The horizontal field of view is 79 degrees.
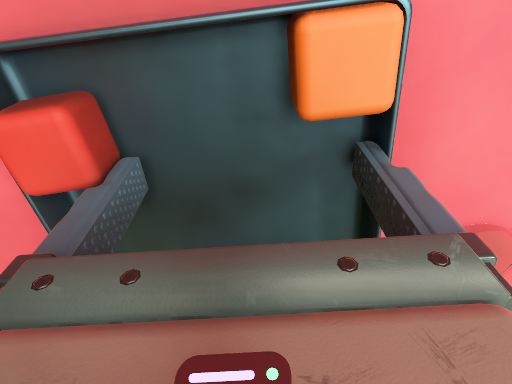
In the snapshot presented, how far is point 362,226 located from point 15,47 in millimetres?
192

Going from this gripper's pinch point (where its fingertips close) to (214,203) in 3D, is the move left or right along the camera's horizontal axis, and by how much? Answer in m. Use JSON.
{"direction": "left", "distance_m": 0.021}

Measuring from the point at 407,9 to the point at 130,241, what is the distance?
0.636ft

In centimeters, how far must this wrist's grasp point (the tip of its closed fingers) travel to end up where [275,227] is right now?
5.5

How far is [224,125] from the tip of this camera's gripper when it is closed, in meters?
0.025

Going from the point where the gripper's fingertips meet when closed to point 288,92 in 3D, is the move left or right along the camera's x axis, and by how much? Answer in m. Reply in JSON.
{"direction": "right", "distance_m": 0.020}

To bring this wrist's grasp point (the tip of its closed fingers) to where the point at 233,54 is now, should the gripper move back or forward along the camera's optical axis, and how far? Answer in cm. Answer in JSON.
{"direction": "back", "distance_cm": 2.0}

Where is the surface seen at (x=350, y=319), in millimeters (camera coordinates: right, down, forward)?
(18, 24, 59)

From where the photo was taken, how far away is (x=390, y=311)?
6.0 cm

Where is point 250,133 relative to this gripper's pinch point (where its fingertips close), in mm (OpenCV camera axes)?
(1, -18, 1)

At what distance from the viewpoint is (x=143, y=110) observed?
0.516 feet

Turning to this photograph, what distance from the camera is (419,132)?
6.64 inches

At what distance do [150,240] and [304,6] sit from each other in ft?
0.532

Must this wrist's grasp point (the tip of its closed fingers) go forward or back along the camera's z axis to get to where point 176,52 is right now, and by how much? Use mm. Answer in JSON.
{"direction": "back", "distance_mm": 21}

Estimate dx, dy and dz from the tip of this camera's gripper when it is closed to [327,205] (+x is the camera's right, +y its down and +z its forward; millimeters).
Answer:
(49, 22, 28)

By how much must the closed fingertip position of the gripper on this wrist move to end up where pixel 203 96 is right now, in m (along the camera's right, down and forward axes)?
(-0.022, -0.034, -0.010)

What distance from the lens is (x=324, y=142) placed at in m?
0.168

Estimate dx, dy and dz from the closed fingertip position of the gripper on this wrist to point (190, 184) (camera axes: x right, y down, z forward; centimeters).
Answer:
(-3.4, 0.9, 1.8)

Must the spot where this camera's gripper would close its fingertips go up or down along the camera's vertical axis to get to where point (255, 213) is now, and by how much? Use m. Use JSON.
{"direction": "down", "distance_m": 0.027}

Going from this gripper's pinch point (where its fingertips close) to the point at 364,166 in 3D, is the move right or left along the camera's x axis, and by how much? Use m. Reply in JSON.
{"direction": "right", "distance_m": 0.055}
